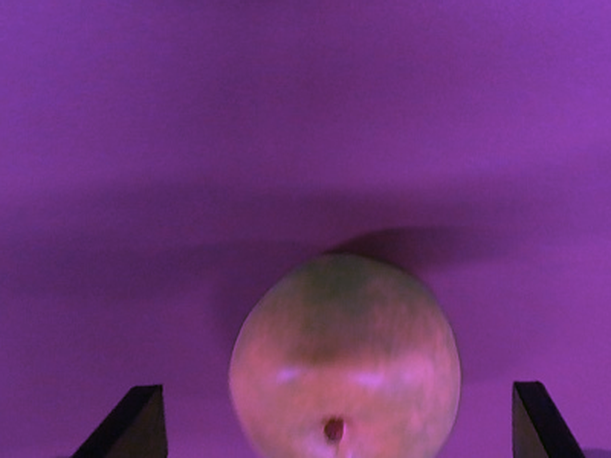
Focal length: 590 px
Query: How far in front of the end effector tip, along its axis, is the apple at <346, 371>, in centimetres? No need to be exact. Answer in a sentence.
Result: Counting only the direction the gripper points, the apple at <346, 371> is ahead of the jaw tips by 2 cm.
